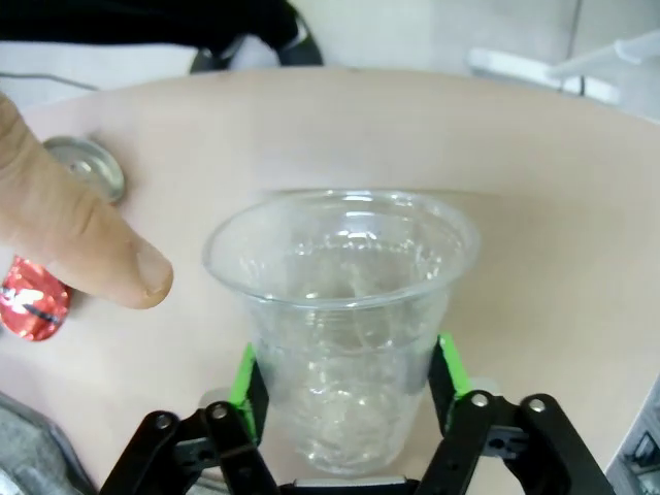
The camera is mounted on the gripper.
[request] Which of these is closer to the viewer: the point at x=23, y=430 or the point at x=535, y=144?
[reply] The point at x=535, y=144.
[request] Looking at this photo, what's the depth of the point at x=239, y=99?
[reply] 15.8 cm.
[request] Please estimate how far the point at x=481, y=308 lies from the point at x=535, y=144.
[reply] 8.1 cm.
[request] how far away is the point at x=239, y=99 from the point at x=23, y=430
[reply] 35.5 cm.
